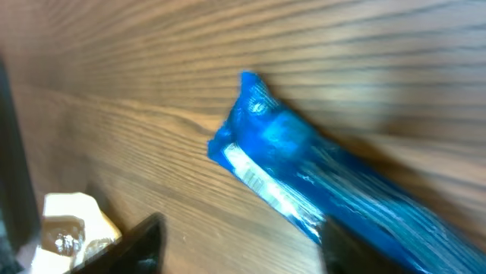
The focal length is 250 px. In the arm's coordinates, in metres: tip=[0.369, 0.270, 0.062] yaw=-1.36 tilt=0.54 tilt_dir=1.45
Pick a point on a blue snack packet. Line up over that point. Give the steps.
Blue snack packet: pixel (313, 181)
Where the gripper would land: (278, 186)
Error right in the picture ≈ 0.017 m
Error up in the picture ≈ 0.006 m
Picture right, in the arm's axes = (cos(yaw), sin(yaw)) = (cos(-1.36), sin(-1.36)) = (0.209, -0.978)
Picture up, in the arm's axes = (-sin(yaw), cos(yaw)) = (0.978, 0.209)
Move = error right × picture right + error up × picture up = 0.017 × (0.209, -0.978) + 0.006 × (0.978, 0.209) = (0.009, -0.015) m
New position = tip + move = (0.369, 0.270) + (0.009, -0.015) = (0.378, 0.255) m
Distance to move = √(0.009² + (-0.015)²) = 0.017 m
Already lined up (within 0.02 m)? 0.017 < 0.02, so yes
